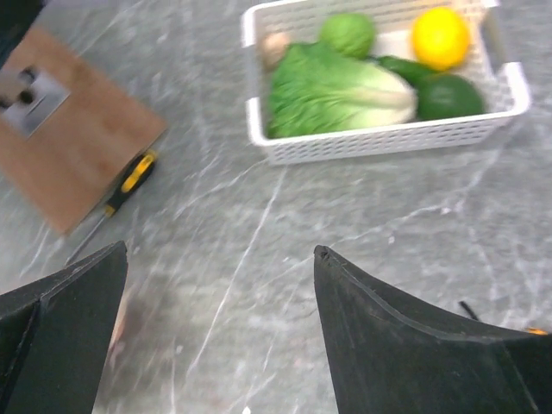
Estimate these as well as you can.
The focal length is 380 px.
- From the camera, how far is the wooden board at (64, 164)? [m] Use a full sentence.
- The camera is separated from the wooden board at (64, 164) by 0.562 m.
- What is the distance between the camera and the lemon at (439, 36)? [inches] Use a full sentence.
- Looking through the camera, the lemon at (439, 36) is about 18.2 in away.
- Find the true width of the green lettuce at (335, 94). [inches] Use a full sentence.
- A gripper closing on the green lettuce at (335, 94) needs an opening of about 3.6 in.
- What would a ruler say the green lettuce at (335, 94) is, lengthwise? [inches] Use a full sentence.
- In the real world, the longest dimension of the green lettuce at (335, 94) is about 6.1 in.
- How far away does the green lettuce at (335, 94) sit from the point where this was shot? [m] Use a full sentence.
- The depth of the green lettuce at (335, 94) is 0.426 m.
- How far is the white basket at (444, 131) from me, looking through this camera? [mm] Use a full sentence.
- Measured from the camera, the white basket at (444, 131) is 420 mm away.
